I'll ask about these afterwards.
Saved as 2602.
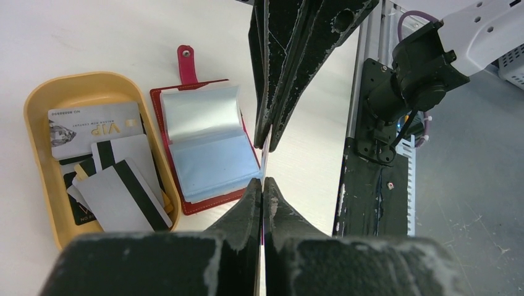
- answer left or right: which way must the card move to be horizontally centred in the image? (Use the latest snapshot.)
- Right.
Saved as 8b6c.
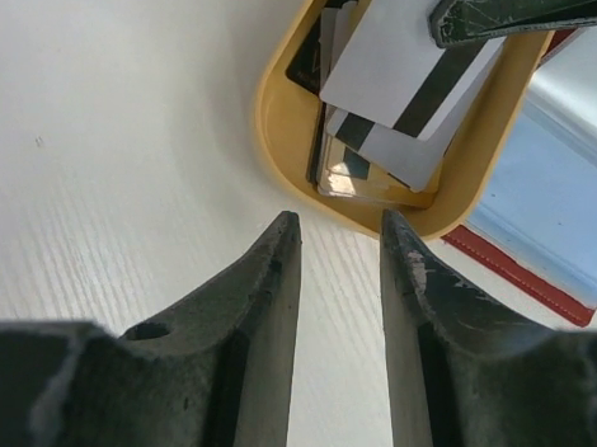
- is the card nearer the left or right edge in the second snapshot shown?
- Right.
